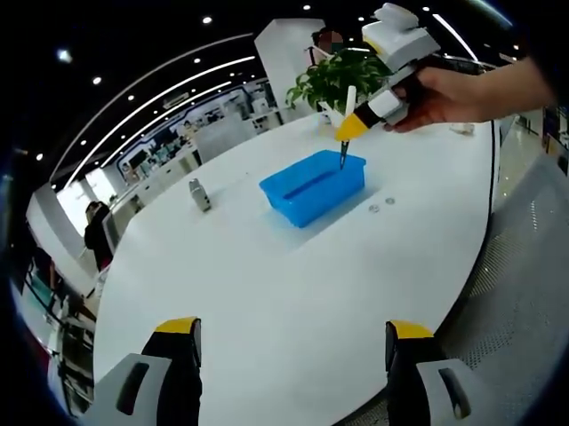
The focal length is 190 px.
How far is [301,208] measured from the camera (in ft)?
0.896

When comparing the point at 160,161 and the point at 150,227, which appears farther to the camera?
the point at 160,161

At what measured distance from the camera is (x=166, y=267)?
1.106ft

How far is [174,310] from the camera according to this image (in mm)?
246

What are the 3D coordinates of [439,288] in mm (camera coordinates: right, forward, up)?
(164, 158, -67)

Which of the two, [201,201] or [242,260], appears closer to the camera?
[242,260]

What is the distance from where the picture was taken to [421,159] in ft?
1.162

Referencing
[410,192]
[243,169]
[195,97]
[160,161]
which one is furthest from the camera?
[160,161]

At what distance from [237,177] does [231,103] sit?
4825 mm

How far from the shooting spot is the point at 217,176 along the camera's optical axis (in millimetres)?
655

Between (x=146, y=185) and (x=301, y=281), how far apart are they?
2783 millimetres

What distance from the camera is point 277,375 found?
149 millimetres

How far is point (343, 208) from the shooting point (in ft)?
1.007

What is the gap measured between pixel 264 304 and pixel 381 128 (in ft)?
2.273

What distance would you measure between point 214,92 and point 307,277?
5.466m

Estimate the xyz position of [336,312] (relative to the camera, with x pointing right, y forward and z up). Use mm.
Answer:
(45, 186, -90)

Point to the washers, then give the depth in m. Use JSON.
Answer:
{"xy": [373, 210], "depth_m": 0.282}

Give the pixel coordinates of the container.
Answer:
(313,186)

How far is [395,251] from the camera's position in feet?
0.711
